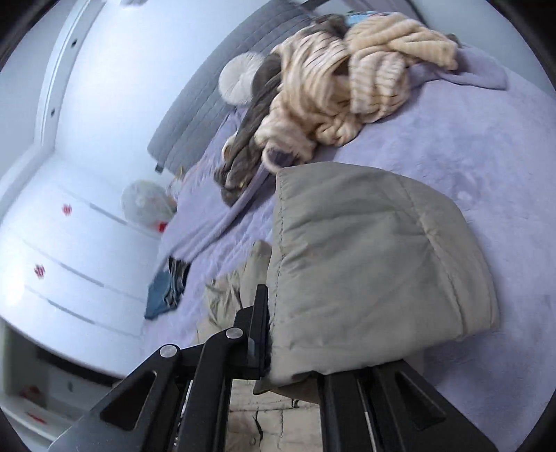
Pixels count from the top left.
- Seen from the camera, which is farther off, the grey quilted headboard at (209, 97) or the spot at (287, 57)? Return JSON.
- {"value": "grey quilted headboard at (209, 97)"}
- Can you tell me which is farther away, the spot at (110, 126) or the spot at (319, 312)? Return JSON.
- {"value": "spot at (110, 126)"}
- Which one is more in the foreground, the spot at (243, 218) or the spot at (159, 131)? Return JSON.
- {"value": "spot at (243, 218)"}
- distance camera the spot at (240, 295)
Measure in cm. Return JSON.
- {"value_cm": 38.7}
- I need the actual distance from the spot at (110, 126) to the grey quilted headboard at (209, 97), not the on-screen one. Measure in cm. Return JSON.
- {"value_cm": 108.9}
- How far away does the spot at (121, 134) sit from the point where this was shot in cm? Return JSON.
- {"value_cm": 146.1}
